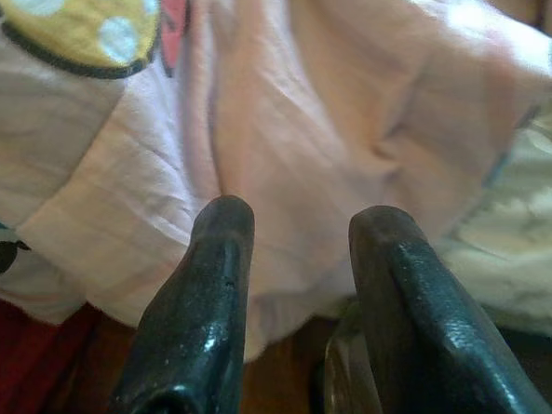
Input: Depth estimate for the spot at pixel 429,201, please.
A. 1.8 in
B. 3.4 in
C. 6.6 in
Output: C
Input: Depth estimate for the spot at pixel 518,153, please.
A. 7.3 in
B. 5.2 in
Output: A
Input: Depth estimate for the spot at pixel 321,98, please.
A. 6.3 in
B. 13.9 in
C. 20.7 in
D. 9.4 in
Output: A
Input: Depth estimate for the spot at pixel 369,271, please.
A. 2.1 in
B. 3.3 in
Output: B
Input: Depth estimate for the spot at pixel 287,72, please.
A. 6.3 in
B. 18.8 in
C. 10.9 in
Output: A
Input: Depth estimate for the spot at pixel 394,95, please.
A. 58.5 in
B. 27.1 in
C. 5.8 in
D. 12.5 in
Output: C
